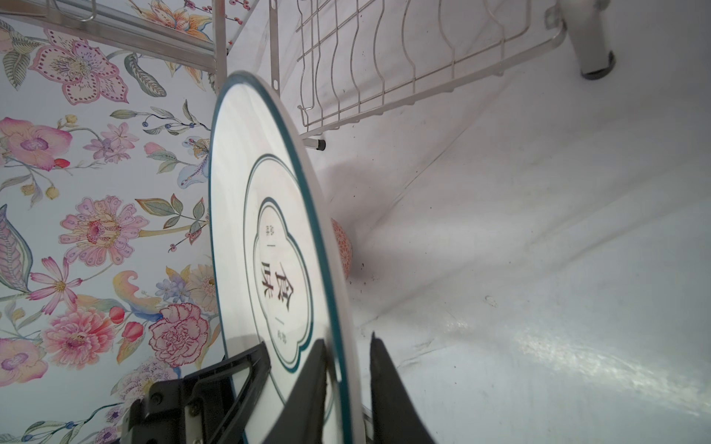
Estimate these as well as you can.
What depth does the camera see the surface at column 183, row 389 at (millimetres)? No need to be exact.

181

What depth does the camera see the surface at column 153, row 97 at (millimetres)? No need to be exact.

653

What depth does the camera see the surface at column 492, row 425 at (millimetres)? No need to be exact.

228

